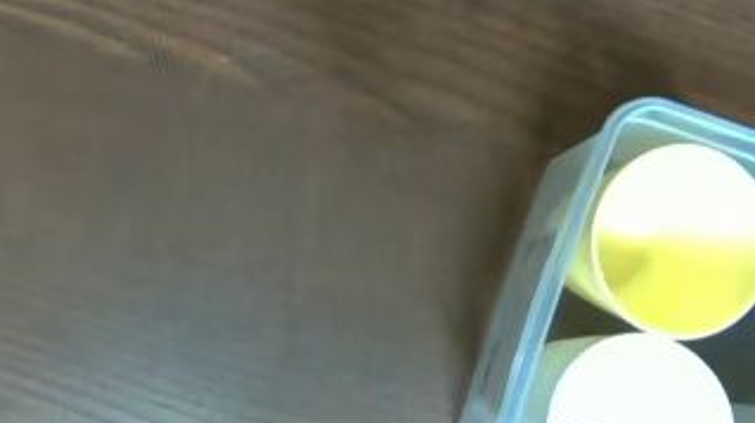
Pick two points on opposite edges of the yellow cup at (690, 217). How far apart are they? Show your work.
Real size ≈ 7.6 cm
Edges: (646, 328), (716, 153)
Apparent size = √((716 − 646)² + (328 − 153)²) = 188 px
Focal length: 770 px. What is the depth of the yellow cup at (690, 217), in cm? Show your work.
Distance = focal length × real size / apparent size = 770 × 7.6 / 188 = 31.1 cm
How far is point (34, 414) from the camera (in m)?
0.375
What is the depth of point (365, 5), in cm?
39.9
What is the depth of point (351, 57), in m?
0.396
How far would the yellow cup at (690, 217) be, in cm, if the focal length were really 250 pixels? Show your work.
Distance = focal length × real size / apparent size = 250 × 7.6 / 188 = 10.1 cm
